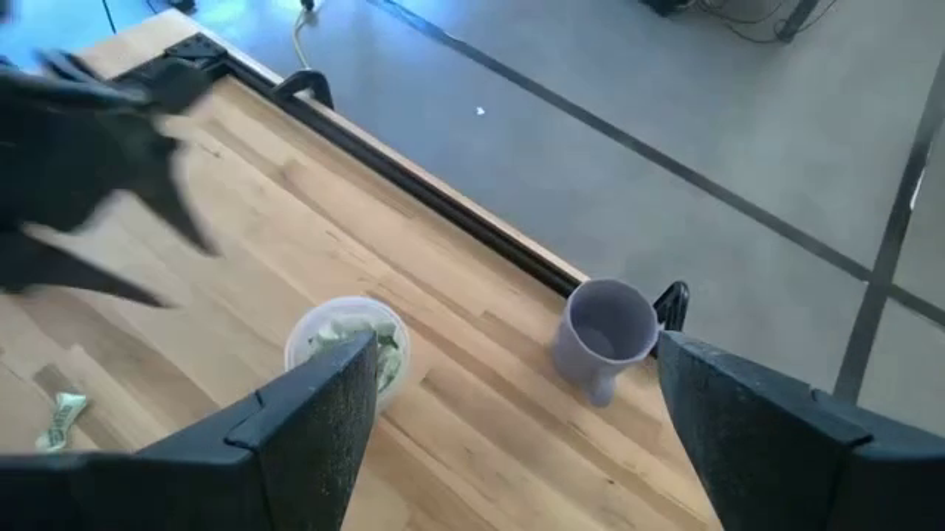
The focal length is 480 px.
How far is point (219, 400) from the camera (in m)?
0.46
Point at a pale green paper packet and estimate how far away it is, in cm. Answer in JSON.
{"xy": [70, 403], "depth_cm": 44.5}
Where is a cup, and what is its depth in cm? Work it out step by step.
Location: (609, 331)
Endpoints: (566, 378), (635, 290)
Span in the image = √((635 − 566)² + (378 − 290)²) = 112 px
Actual span ≈ 11.4 cm
Depth = focal length × actual span / span in the image = 480 × 11.4 / 112 = 48.9 cm
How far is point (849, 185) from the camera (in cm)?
196.3
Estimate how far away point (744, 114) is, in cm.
213.0
